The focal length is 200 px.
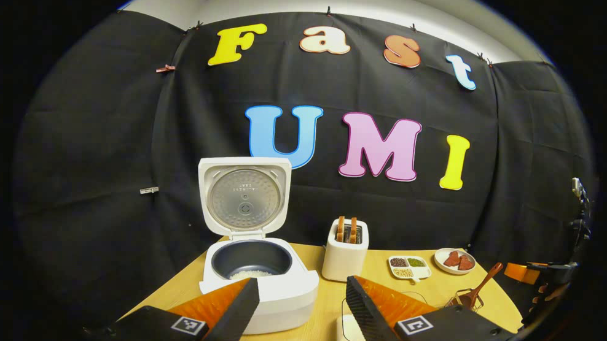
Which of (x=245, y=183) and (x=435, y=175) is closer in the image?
(x=245, y=183)

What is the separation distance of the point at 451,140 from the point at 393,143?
321mm

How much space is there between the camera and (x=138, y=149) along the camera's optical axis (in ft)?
2.217

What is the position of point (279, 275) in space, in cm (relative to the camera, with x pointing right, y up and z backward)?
(-4.2, -21.4, -30.4)

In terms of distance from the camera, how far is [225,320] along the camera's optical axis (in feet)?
0.223

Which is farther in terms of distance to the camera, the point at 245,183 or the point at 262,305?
the point at 245,183

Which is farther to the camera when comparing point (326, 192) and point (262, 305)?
point (326, 192)

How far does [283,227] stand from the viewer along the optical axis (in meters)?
0.825

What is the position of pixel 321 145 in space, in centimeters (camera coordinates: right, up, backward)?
(7.4, 12.0, -79.7)

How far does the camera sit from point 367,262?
627mm

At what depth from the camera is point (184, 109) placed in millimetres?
790

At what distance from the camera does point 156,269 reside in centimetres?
69.1

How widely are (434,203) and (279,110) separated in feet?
2.793

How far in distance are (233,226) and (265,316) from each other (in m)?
0.314

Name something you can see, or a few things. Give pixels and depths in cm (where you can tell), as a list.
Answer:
- clear tray (353, 334)
- rice cooker (264, 285): 27.5 cm

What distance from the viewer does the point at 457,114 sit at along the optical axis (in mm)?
700

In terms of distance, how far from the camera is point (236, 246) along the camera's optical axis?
476 millimetres

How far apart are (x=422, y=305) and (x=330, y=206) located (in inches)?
29.10
